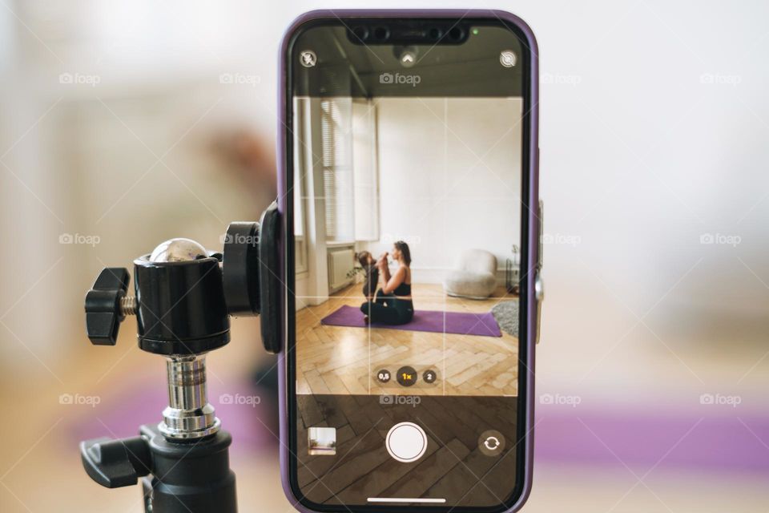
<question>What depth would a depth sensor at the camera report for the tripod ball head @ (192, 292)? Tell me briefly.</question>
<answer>Looks like 6.5 inches.</answer>
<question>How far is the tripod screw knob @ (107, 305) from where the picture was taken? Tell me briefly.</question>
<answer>6.6 inches from the camera.</answer>
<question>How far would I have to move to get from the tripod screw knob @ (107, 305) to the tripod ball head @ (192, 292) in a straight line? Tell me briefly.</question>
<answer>That's roughly 1.1 inches.</answer>
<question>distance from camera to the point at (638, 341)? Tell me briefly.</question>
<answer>It's 9.5 inches away.</answer>
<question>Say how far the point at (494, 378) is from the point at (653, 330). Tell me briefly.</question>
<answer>roughly 3.6 inches</answer>
